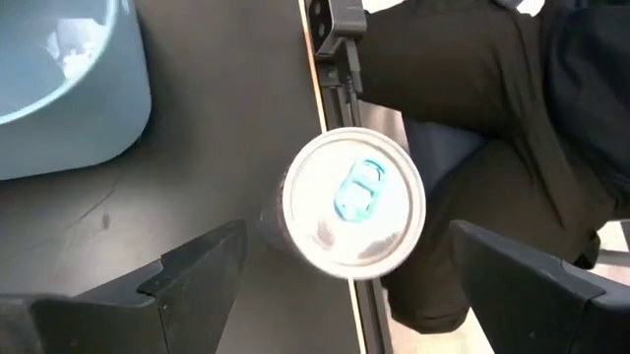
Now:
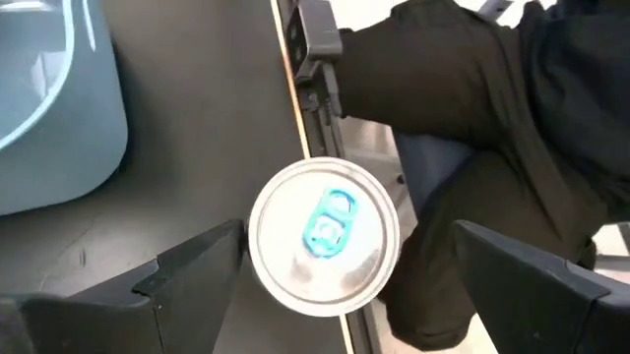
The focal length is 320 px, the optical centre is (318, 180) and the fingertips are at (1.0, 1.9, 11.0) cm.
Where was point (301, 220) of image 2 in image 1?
[333, 186]
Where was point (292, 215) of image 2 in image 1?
[324, 181]
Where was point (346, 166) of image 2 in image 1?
[378, 137]
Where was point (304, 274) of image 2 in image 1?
[330, 238]
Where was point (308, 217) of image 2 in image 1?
[340, 184]
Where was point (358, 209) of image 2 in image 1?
[387, 180]
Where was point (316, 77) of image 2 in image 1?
[338, 54]
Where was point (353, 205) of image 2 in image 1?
[383, 175]
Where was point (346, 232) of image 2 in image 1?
[375, 200]
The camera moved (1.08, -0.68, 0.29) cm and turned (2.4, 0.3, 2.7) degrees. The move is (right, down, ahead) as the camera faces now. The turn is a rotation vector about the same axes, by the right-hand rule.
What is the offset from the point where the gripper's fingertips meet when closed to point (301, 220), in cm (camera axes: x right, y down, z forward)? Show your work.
Same point in image 1: (333, 186)
Lens distortion: small
With the camera's turn undone = (333, 186) rotated by (-2.4, -0.3, -2.7) degrees = (332, 199)
Disparity in x = 332 - 301 = 31 px
Pixels from centre = 332 - 318 = 14 px
Depth = (focal length * move right - pixels from centre * move ahead) / disparity = (320 * 1.08 - 14 * 0.29) / 31 = (345.6 - 4.06) / 31 = 341.54 / 31 = 11.0 cm
Right of the camera = (x - centre x) * depth / focal length = (301 - 318) * 11.0 / 320 = -0.6 cm
Down from the camera = (y - centre y) * depth / focal length = (220 - 180) * 11.0 / 320 = 1.4 cm
From the fingertips = (right, down, depth) - fingertips = (-0.6, 1.4, 11.0) - (1.0, 1.9, 11.0) = (-1.6, -0.5, 0.0) cm
Would the fingertips close on that exact spot? yes
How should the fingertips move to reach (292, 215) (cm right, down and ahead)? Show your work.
Same point in image 1: (324, 181)
Lens distortion: small
With the camera's turn undone = (324, 181) rotated by (-2.4, -0.3, -2.7) degrees = (323, 194)
Disparity in x = 323 - 292 = 31 px
Pixels from centre = 323 - 318 = 5 px
Depth = (focal length * move right - pixels from centre * move ahead) / disparity = (320 * 1.08 - 5 * 0.29) / 31 = (345.6 - 1.45) / 31 = 344.15 / 31 = 11.1 cm
Right of the camera = (x - centre x) * depth / focal length = (292 - 318) * 11.1 / 320 = -0.9 cm
Down from the camera = (y - centre y) * depth / focal length = (215 - 180) * 11.1 / 320 = 1.2 cm
From the fingertips = (right, down, depth) - fingertips = (-0.9, 1.2, 11.1) - (1.0, 1.9, 11.0) = (-1.9, -0.7, 0.1) cm
Would the fingertips close on that exact spot? yes
